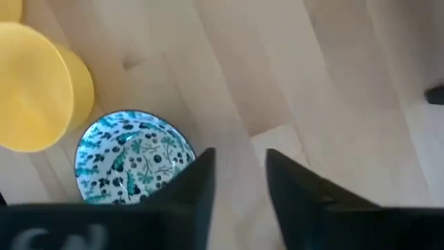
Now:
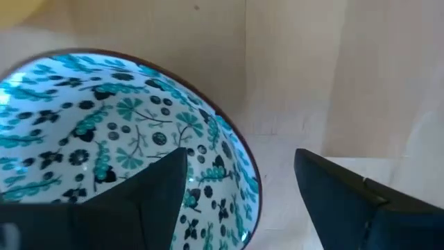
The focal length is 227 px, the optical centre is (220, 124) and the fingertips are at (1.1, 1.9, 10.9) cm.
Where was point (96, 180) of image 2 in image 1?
[129, 194]
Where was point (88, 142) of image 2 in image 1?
[121, 172]
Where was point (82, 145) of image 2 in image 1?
[118, 174]
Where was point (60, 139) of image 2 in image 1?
[106, 171]
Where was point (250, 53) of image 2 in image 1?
[191, 107]
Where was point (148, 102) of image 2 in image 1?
[145, 138]
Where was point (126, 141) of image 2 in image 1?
[141, 166]
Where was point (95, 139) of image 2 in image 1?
[124, 169]
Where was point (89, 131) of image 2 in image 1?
[120, 165]
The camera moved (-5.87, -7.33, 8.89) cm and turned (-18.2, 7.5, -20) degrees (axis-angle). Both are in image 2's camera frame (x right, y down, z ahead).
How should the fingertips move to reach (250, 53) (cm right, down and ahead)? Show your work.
Same point in image 1: (191, 107)
Lens distortion: small
With the camera's turn undone = (191, 107) rotated by (18.2, -7.5, 20) degrees = (179, 14)
Disparity in x = 179 - 250 = -71 px
Pixels from centre = 179 - 220 = -41 px
Depth = (focal length × move right - pixels from centre × move ahead) / disparity = (227 × (-5.87) - (-41) × 8.89) / (-71) = (-1332.49 - (-364.49)) / (-71) = -968 / (-71) = 13.6 cm
Right of the camera = (x - centre x) × depth / focal length = (250 - 220) × 13.6 / 227 = 1.8 cm
Down from the camera = (y - centre y) × depth / focal length = (53 - 124) × 13.6 / 227 = -4.3 cm
Offset = (right, down, depth) - fingertips = (1.8, -4.3, 13.6) - (1.1, 1.9, 10.9) = (0.7, -6.2, 2.7) cm
Between the fingers? no
